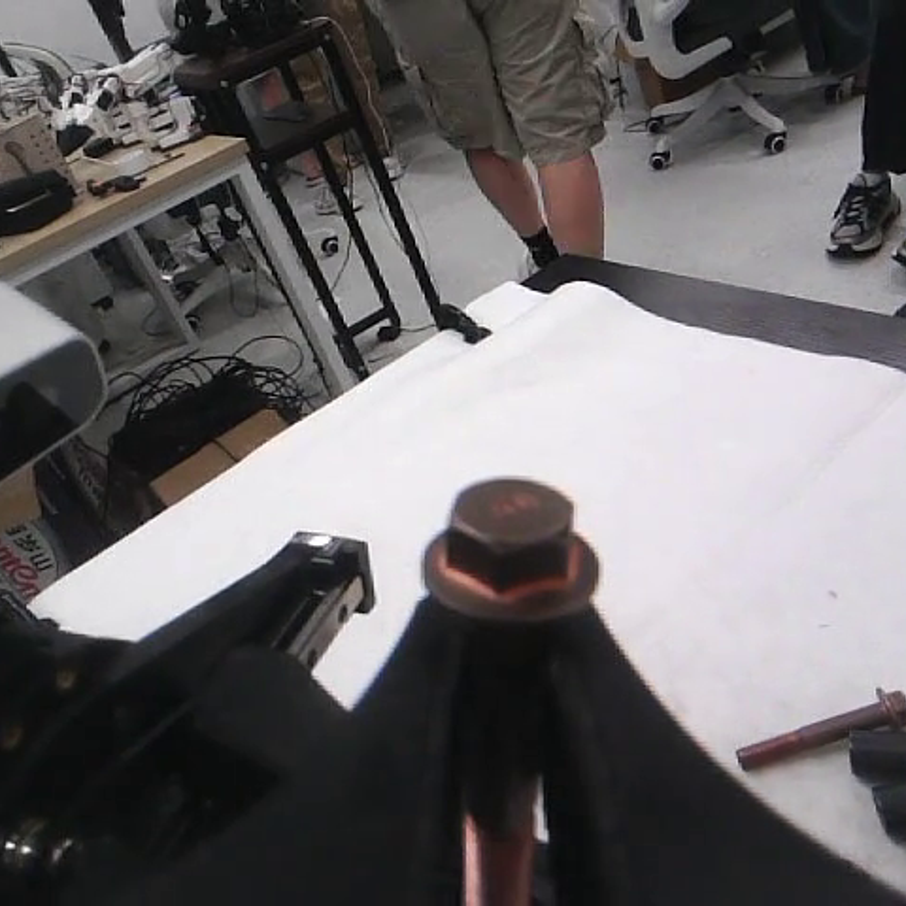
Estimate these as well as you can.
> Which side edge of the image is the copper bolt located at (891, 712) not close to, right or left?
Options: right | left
left
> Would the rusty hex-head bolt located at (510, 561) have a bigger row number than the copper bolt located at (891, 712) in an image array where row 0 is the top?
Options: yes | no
no
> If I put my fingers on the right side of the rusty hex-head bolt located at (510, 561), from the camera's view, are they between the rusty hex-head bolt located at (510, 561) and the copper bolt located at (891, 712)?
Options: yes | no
yes
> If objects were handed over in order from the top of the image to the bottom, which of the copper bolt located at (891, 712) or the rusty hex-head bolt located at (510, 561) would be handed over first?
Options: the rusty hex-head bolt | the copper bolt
the rusty hex-head bolt
